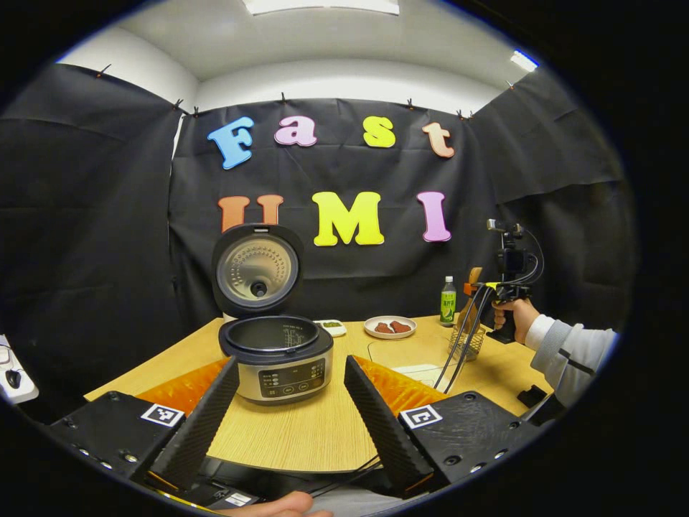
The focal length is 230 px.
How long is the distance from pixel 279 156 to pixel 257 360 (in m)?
1.130

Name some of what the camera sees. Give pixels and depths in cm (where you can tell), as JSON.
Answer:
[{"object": "shallow tray", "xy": [418, 371], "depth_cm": 50.8}, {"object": "wire chopstick holder", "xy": [466, 345]}, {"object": "wooden table", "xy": [303, 431], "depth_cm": 28.7}, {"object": "rice cooker", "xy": [277, 356], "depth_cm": 35.5}]

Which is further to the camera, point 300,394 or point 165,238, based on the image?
point 165,238

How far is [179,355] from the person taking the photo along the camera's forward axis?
499mm

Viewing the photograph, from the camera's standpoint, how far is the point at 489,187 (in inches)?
41.33

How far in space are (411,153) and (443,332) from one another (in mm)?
1017

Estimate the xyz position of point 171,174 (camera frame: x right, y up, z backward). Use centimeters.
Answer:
(-93.3, 55.6, -92.8)

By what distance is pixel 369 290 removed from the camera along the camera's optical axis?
115.7 cm

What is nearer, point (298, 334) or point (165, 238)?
point (298, 334)

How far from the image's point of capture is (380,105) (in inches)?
43.21

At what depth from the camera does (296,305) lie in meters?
1.077

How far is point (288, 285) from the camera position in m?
0.586

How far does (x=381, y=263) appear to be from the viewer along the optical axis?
45.17 inches

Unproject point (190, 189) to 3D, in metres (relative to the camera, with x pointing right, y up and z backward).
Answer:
(-0.802, 0.435, -0.970)

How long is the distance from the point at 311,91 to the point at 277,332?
1588 millimetres

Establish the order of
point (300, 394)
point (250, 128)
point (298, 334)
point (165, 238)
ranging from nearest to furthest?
point (300, 394)
point (298, 334)
point (165, 238)
point (250, 128)

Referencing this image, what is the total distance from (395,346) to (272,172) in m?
1.066

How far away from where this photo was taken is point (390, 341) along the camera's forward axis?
73.5 cm
